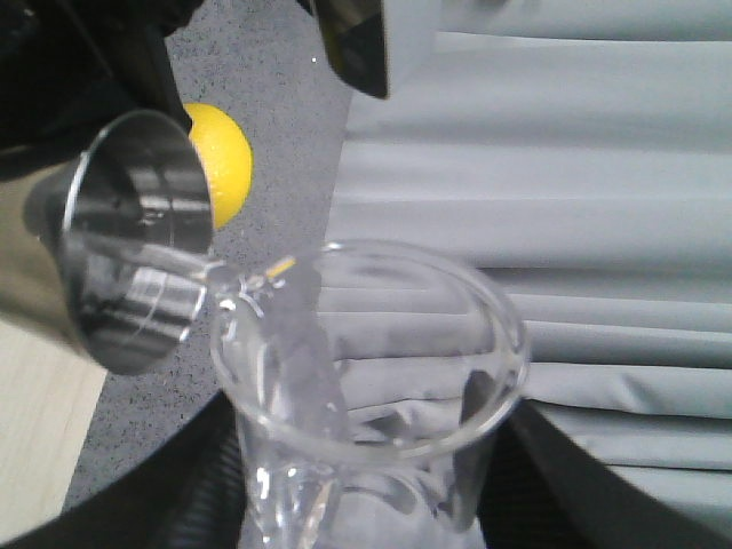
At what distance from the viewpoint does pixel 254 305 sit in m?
0.084

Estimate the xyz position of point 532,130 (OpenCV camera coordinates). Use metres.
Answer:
(0.208, -0.168, 0.719)

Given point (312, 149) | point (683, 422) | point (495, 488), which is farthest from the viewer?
point (312, 149)

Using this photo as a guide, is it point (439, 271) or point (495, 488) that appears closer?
point (495, 488)

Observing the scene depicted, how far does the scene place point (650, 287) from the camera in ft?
2.006

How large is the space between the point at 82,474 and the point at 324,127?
0.466m

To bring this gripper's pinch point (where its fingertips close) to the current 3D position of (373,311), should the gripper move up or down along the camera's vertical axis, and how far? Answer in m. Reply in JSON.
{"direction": "up", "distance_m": 0.021}

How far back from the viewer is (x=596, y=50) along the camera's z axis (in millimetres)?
697

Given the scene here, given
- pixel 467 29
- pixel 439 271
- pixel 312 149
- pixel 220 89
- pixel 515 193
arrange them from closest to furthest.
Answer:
1. pixel 439 271
2. pixel 220 89
3. pixel 312 149
4. pixel 515 193
5. pixel 467 29

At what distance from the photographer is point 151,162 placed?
11.1 centimetres

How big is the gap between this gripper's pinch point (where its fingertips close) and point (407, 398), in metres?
0.009

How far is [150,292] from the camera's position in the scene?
11.8 centimetres

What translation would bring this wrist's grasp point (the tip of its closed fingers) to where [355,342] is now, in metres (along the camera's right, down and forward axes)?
(-0.004, -0.015, -0.001)

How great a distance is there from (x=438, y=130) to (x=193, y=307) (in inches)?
26.08

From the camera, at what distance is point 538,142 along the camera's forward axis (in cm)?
72.4

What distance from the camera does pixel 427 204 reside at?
682 millimetres

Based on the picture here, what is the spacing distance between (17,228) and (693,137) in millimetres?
756

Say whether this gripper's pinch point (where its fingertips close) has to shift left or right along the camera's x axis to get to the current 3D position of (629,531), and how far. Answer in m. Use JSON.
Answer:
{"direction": "right", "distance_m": 0.029}

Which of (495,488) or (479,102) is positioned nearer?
(495,488)

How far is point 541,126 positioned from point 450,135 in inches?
4.54

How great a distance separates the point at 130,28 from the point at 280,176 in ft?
1.387

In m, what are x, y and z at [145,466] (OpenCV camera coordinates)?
(-0.032, 0.029, 0.080)

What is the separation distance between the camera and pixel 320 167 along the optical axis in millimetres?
669

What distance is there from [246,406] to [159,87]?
10.8cm

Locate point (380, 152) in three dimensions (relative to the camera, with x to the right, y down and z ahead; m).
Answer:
(0.014, -0.146, 0.746)

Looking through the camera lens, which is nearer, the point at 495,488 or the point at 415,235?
the point at 495,488

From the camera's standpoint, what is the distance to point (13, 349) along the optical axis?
0.250m
